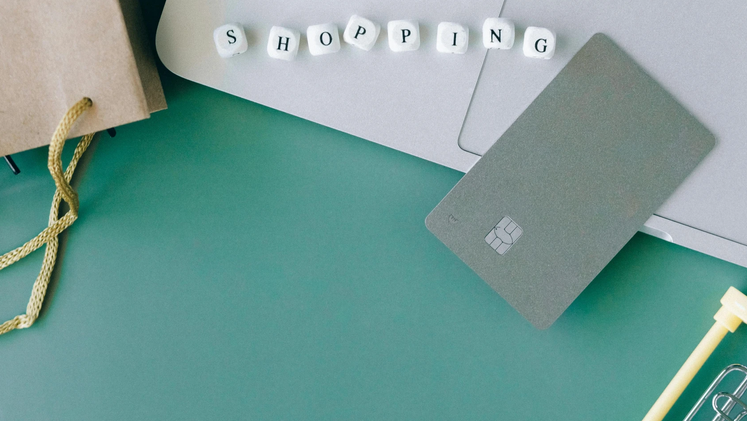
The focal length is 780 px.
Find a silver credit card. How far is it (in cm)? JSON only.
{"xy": [571, 180], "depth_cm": 25.4}
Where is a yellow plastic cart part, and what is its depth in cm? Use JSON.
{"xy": [661, 408], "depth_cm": 25.6}
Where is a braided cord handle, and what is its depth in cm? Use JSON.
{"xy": [17, 253], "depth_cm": 25.8}
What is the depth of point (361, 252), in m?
0.267
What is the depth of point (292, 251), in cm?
26.6
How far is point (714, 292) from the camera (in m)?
0.270
